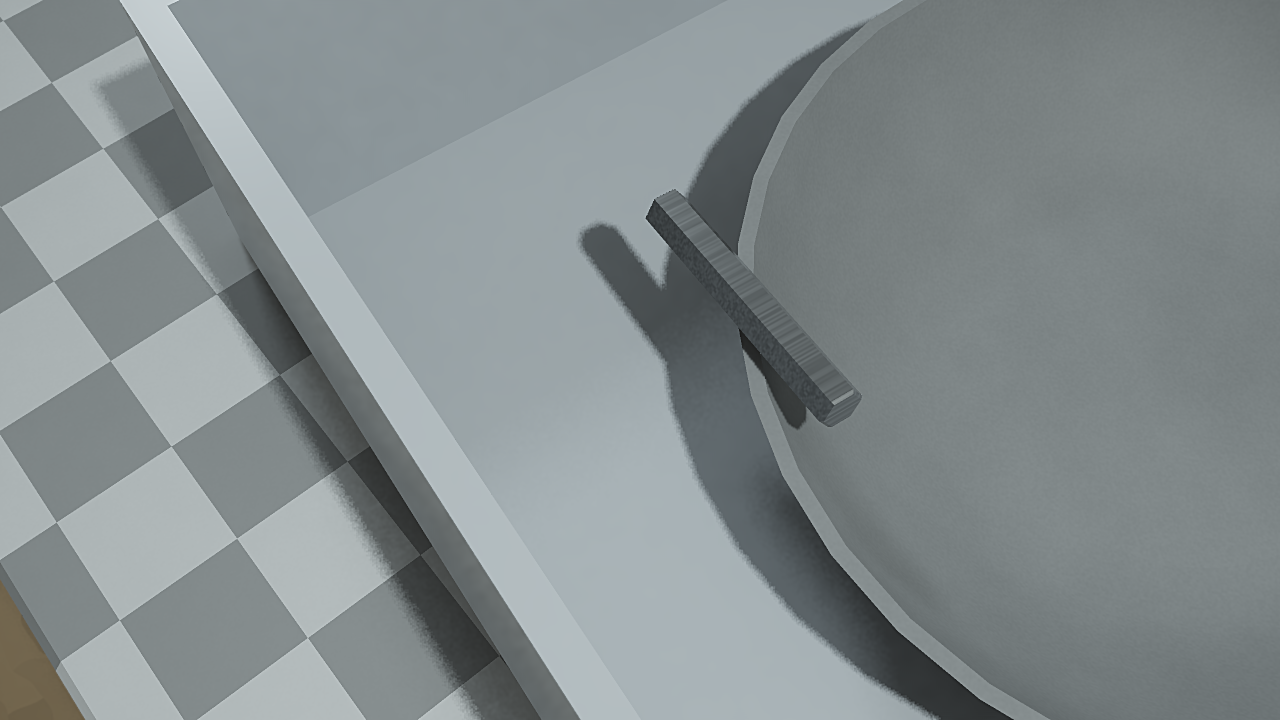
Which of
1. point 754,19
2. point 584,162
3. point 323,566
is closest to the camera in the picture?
point 323,566

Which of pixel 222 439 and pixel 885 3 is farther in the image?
pixel 885 3

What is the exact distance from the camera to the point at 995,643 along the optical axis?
0.223 m

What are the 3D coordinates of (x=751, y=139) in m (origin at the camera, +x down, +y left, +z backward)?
(-0.052, -0.026, -0.303)

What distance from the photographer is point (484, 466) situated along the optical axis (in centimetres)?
26.3

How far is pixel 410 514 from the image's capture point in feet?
0.858

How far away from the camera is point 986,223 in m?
0.283

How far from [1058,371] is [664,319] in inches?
3.28

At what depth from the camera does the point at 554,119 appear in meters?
0.306

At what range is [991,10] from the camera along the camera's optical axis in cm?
27.7

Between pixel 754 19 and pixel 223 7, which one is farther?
pixel 754 19

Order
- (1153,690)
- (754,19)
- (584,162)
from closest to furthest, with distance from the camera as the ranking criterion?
(1153,690) < (584,162) < (754,19)

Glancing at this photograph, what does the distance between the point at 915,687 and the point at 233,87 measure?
174 mm

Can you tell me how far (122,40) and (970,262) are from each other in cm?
21.5

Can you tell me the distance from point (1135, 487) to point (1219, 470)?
0.018 metres

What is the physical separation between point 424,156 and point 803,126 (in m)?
0.094

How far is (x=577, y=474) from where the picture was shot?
0.860ft

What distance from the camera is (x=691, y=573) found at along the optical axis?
252 millimetres

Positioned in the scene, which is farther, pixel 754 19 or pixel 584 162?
pixel 754 19

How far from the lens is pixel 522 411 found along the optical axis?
26.9 centimetres

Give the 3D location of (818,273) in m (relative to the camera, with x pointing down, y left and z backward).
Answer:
(-0.017, -0.036, -0.259)

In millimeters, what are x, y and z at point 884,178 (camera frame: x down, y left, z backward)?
(-39, -52, -274)

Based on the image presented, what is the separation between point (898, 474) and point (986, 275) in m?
0.057
